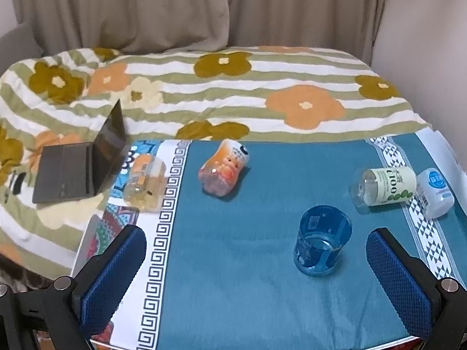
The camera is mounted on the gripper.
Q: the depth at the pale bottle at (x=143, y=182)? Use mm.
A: ~372 millimetres.
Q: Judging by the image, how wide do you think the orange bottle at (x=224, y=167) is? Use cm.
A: ~5.6 centimetres.
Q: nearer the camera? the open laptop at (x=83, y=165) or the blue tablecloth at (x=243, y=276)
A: The blue tablecloth.
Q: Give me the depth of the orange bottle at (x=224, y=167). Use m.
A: ~0.401 metres.
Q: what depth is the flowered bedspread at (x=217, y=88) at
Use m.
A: ~1.019 metres.
